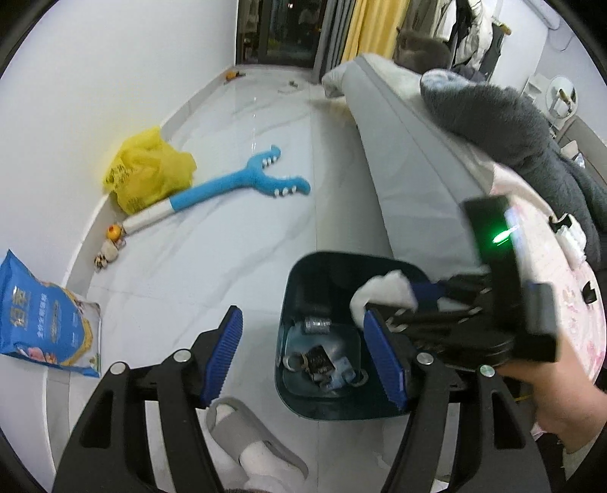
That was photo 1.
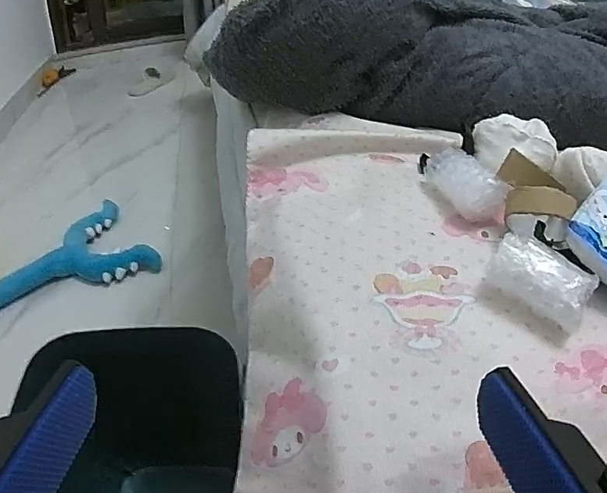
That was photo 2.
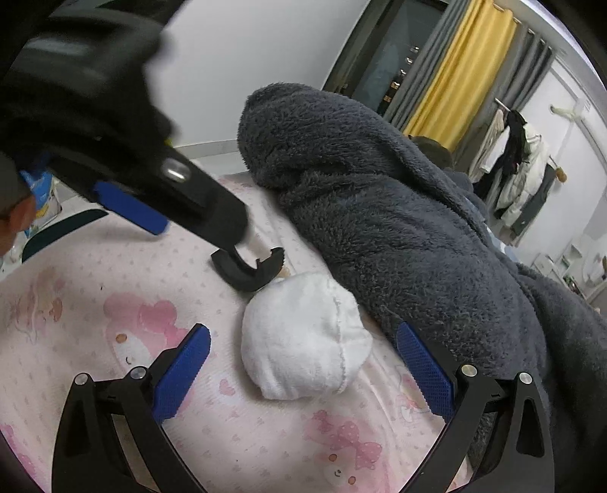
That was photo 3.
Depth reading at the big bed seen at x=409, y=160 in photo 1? Approx. 16.1 inches.
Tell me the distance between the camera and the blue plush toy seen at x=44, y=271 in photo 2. Approx. 34.8 inches.
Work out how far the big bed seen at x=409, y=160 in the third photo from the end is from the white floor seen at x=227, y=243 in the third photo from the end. Approx. 20.0 inches.
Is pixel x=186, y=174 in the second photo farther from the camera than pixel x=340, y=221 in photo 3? Yes.
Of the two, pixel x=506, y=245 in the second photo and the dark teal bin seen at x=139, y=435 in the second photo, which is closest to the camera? Pixel x=506, y=245 in the second photo.
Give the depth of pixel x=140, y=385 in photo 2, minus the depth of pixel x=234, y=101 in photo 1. -26.7 inches.
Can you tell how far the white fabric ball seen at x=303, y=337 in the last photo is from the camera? Approx. 3.9 inches.
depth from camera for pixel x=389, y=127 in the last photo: Approx. 7.8 inches.
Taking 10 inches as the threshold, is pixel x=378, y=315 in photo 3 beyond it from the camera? No.
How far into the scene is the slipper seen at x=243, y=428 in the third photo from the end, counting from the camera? Approx. 14.1 inches.
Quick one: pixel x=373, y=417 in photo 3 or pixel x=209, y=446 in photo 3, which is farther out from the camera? Pixel x=373, y=417 in photo 3.
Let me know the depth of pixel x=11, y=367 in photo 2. Approx. 28.8 inches.
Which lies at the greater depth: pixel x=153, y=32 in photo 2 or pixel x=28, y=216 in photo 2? Pixel x=153, y=32 in photo 2.
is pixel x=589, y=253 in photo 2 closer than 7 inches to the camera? No.
